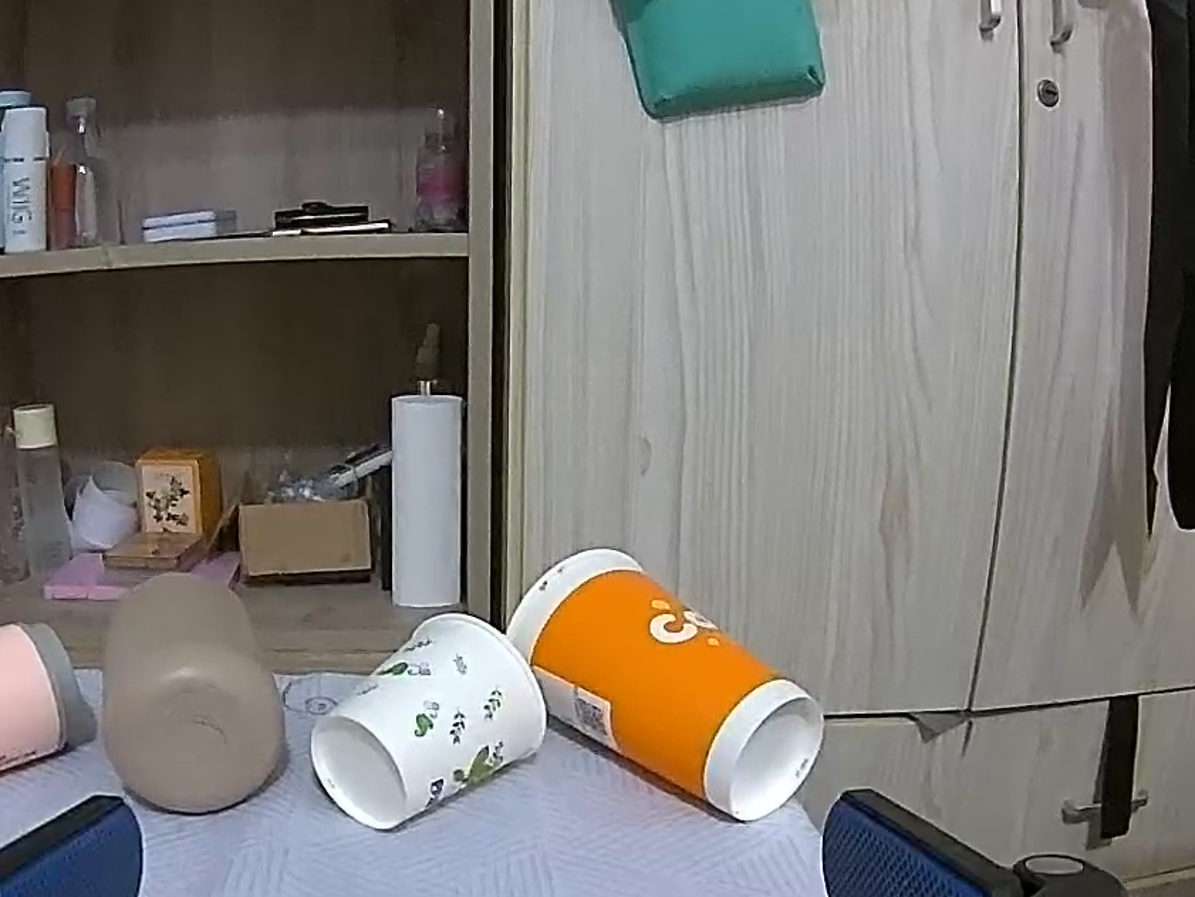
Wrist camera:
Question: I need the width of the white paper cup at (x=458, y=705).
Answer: Approximately 6.1 centimeters.

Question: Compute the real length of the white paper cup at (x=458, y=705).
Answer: Roughly 9.8 centimeters.

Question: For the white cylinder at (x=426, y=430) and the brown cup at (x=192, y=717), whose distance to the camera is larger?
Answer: Looks like the white cylinder.

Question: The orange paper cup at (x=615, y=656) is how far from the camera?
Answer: Depth: 45.7 centimeters.

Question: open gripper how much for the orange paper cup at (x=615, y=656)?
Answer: About 6.9 centimeters across.

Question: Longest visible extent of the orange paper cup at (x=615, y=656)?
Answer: It measures roughly 15.2 centimeters.

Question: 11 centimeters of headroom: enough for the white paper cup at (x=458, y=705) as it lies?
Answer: Yes.

